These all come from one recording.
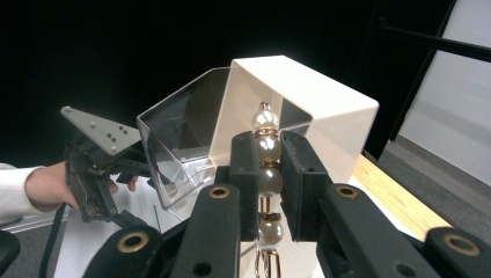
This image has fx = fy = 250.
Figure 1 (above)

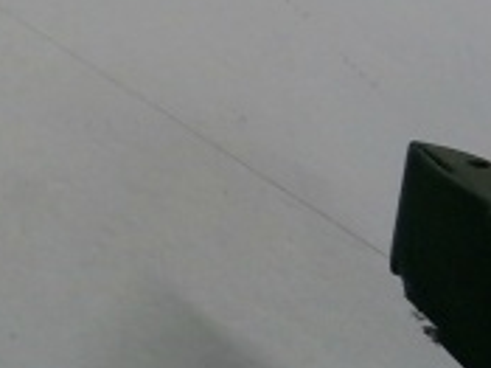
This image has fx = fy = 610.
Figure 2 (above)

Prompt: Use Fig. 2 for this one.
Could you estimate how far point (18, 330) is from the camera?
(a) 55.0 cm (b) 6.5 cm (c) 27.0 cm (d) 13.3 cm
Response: (d)

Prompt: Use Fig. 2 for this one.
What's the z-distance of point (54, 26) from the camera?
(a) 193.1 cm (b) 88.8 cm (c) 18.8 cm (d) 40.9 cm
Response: (c)

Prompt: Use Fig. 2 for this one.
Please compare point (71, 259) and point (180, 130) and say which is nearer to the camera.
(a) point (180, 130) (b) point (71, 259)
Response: (b)

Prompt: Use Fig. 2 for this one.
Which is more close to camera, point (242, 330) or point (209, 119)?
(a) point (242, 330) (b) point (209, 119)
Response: (a)

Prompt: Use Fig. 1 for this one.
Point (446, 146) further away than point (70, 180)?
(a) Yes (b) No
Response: (a)

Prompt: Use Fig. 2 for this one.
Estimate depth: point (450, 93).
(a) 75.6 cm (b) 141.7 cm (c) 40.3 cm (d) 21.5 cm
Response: (d)

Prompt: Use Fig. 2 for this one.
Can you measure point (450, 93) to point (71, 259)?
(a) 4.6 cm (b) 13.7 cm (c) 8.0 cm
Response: (b)

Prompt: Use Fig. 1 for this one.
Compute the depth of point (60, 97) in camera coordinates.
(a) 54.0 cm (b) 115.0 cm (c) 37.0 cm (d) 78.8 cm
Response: (d)

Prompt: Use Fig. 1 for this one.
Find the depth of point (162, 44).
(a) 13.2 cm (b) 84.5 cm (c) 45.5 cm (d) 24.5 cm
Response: (b)

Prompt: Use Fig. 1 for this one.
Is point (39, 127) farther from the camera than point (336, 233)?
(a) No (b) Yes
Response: (b)

